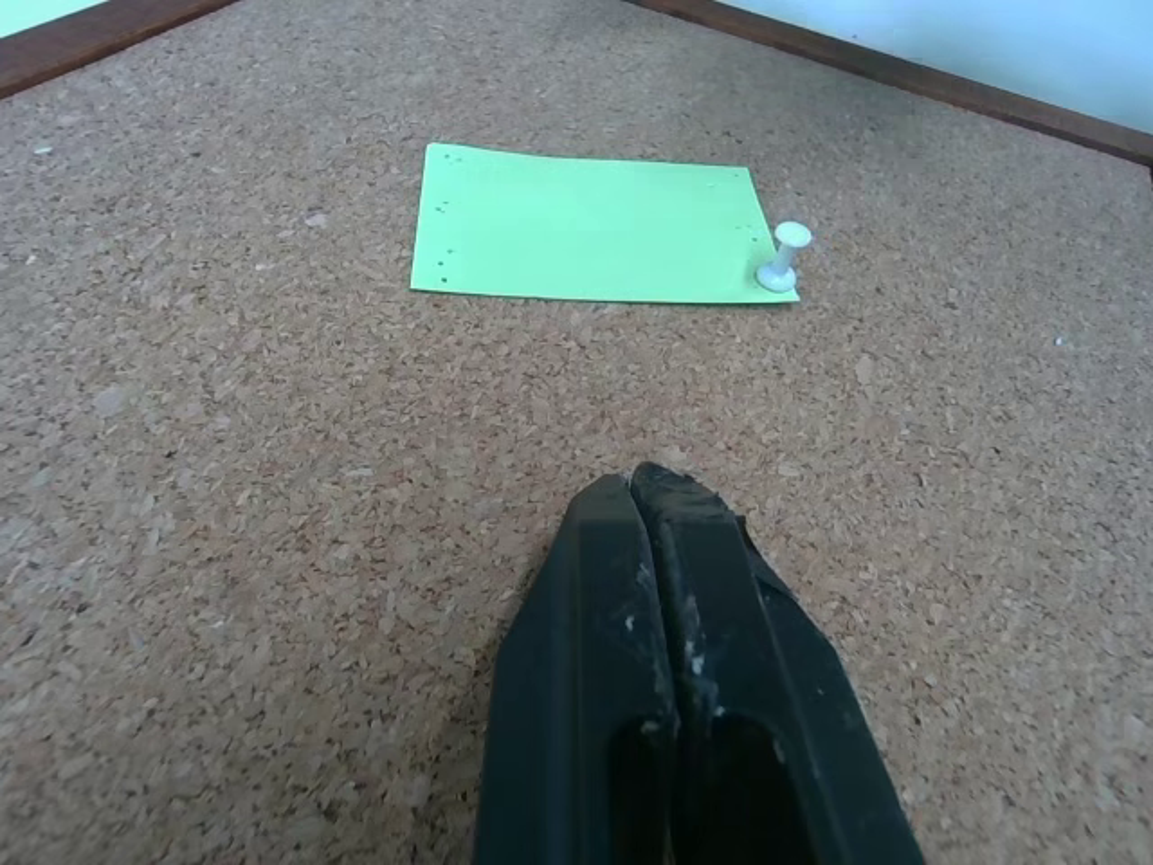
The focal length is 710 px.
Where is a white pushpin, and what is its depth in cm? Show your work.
Location: (779, 278)
Edge pixels: (771, 291), (795, 223)
Apparent span = sqrt((795 - 771)^2 + (291 - 223)^2) = 72 px
Actual span: about 1.4 cm
Distance from the camera = focal length * actual span / apparent span = 710 * 1.4 / 72 = 13.8 cm
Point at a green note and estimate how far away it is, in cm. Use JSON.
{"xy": [510, 224], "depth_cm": 14.8}
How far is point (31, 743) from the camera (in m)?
0.078
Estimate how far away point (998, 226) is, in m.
0.178
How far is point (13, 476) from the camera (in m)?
0.097
